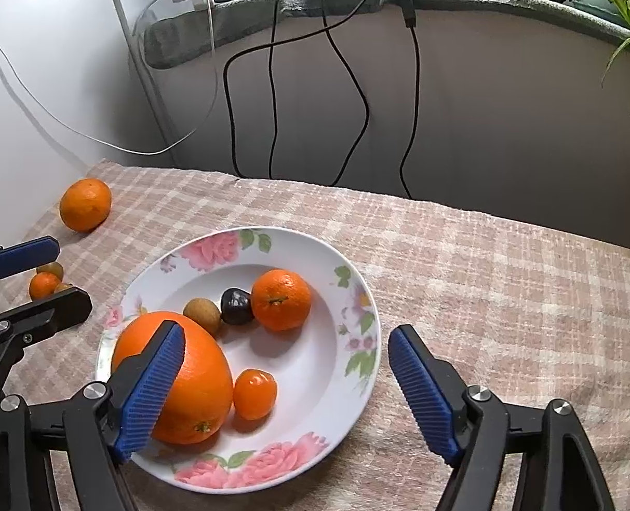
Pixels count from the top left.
**Question:** depth from camera for the checked tablecloth at (x=490, y=279)
**Answer:** Approximately 212 mm.

**Question:** depth from camera for the brown kiwi-like fruit at (x=202, y=314)
**Answer:** Approximately 194 mm.

**Question:** depth from camera for the dark plum at (x=236, y=306)
**Answer:** Approximately 197 mm.

